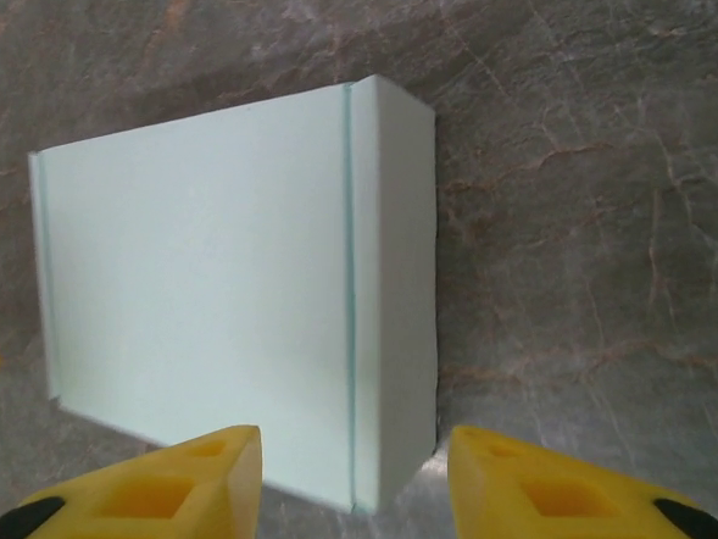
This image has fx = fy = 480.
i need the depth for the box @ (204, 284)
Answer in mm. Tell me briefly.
Along the camera's viewing axis, the box @ (204, 284) is 136 mm out.
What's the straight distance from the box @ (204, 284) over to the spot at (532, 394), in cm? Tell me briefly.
Taking depth into account, the box @ (204, 284) and the spot at (532, 394) are 9.7 cm apart.
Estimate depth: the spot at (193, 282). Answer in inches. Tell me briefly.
From the viewpoint of this photo, the spot at (193, 282) is 5.5 in away.
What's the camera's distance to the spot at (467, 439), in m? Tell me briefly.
Along the camera's viewing axis, the spot at (467, 439) is 0.082 m out.
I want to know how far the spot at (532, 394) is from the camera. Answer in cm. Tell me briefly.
The z-distance from the camera to the spot at (532, 394) is 13.0 cm.
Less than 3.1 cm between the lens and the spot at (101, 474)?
Nope
